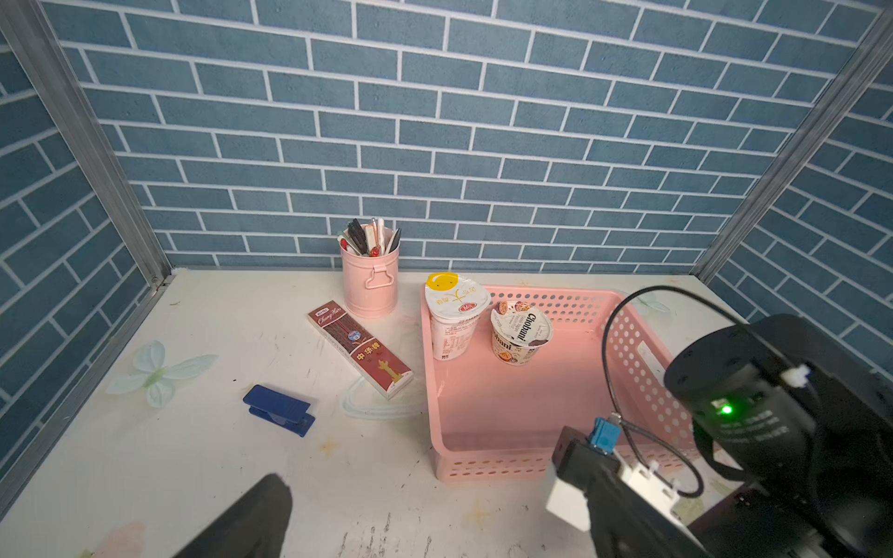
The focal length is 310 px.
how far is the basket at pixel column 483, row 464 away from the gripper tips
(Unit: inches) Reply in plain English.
Measured from the fingertips, the basket at pixel column 483, row 464 is 10.2 in away.
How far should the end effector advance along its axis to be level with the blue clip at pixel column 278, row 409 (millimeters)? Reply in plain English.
The approach depth from the fingertips to the blue clip at pixel column 278, row 409 is about 209 mm.
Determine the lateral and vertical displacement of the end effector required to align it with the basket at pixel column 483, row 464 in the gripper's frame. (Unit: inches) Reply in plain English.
The alignment correction needed for the basket at pixel column 483, row 464 in the gripper frame is 1.9 in right and 8.0 in down.
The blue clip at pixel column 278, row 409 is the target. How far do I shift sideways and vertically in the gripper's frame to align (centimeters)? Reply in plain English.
To center the blue clip at pixel column 278, row 409 on the tool axis, the gripper moves 18.4 cm left and 18.5 cm down.
